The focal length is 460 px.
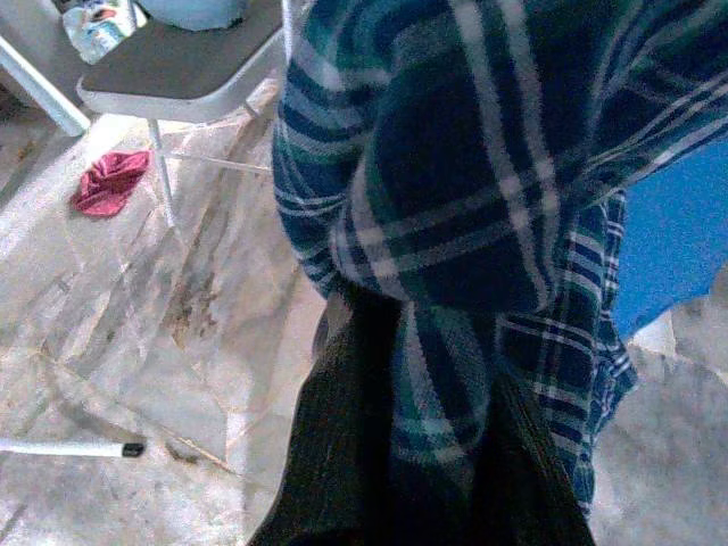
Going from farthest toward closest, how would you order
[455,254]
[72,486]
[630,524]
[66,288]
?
[66,288]
[72,486]
[630,524]
[455,254]

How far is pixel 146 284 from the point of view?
108.5 cm

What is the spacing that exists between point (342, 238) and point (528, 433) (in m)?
0.04

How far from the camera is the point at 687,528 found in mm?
628

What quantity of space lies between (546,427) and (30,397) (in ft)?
4.00

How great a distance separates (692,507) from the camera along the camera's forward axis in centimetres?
63.9

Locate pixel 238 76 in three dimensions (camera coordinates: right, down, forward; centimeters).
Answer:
(-20.3, -30.8, 74.7)

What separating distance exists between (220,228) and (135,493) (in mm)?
585

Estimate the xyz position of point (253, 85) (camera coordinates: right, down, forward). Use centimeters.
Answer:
(-18.7, -30.6, 77.9)

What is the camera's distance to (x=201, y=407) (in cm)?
88.2

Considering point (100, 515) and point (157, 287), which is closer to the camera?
point (100, 515)

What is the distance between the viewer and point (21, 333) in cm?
110.3

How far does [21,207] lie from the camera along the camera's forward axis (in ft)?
4.53

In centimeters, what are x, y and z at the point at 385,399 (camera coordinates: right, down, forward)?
(0.3, 1.8, 6.2)

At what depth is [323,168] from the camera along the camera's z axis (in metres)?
0.08

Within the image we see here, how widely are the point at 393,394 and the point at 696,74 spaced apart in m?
0.06

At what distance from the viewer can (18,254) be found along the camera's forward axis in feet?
4.16

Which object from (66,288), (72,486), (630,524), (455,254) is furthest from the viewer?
(66,288)

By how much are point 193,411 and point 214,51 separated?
2.150ft

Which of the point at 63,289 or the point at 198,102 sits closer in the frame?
the point at 198,102

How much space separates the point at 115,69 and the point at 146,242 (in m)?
0.45

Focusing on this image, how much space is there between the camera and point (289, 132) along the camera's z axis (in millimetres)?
76

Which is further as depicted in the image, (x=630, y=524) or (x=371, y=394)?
(x=630, y=524)
